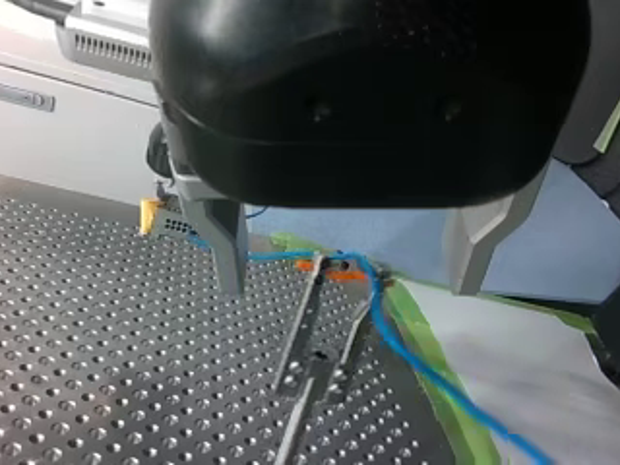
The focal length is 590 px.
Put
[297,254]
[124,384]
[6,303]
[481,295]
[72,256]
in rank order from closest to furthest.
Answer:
1. [124,384]
2. [6,303]
3. [72,256]
4. [297,254]
5. [481,295]

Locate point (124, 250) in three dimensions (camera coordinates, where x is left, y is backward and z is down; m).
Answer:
(0.175, -0.557, 0.018)

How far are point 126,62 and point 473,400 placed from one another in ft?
1.245

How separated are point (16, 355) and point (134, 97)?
768 millimetres

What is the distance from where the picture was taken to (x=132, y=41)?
304 mm

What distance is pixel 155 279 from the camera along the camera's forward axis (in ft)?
1.713

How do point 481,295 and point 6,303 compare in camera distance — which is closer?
point 6,303

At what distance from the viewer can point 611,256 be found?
919mm

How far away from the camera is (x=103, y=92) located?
41.34 inches

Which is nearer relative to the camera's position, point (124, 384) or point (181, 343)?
point (124, 384)

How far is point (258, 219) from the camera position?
753 mm

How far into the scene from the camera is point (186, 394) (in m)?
0.392

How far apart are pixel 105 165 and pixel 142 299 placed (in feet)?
2.236

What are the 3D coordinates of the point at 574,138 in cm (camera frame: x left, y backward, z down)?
(-51.8, -116.9, -18.4)

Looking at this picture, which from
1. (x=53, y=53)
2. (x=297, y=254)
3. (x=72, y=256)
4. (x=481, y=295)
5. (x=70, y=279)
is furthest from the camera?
(x=53, y=53)

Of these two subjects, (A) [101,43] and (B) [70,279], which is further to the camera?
(B) [70,279]

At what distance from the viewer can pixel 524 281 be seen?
82.3 cm

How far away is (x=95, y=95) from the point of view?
1050 millimetres

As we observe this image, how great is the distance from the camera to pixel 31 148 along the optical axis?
1059 mm

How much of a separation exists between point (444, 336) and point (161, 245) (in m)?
0.303

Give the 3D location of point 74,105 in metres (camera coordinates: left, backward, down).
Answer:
(0.416, -1.049, -0.224)

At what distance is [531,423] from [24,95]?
95.0cm

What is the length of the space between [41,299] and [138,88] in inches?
27.50
